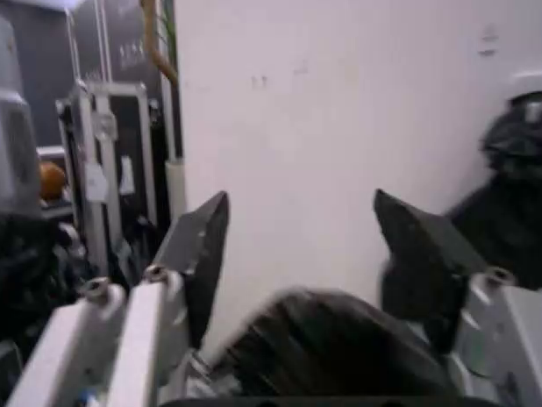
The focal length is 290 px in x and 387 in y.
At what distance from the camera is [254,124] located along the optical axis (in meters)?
0.618

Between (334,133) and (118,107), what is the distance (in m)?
0.956

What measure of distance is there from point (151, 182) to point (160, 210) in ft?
0.337

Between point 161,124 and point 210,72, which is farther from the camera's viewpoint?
point 161,124

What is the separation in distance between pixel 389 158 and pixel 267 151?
0.258 metres

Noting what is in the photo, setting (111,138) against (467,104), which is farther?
(111,138)

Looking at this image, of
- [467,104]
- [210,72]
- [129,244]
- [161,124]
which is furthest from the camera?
[161,124]

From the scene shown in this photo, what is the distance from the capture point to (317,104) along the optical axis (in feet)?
1.661

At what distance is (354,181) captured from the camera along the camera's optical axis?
0.475 metres

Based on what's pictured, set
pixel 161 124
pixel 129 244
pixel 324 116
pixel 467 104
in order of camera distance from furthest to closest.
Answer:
pixel 161 124
pixel 129 244
pixel 324 116
pixel 467 104

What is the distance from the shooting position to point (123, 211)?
1085mm

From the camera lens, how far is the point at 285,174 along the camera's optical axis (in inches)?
22.72

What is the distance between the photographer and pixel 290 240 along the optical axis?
58.9cm

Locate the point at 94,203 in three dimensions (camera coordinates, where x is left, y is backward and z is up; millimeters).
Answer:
(653, -1044, 1)

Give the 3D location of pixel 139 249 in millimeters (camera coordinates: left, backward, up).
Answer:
(501, -1082, -132)

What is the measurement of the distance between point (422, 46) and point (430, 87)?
42mm

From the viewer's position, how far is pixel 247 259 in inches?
27.25

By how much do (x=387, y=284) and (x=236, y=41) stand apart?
18.83 inches

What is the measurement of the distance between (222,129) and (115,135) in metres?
0.643

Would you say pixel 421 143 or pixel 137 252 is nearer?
pixel 421 143

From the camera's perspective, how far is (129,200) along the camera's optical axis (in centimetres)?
113.7

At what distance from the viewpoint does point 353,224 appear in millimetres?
486

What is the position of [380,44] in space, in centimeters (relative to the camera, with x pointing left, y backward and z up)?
(-16.1, -41.9, 17.6)
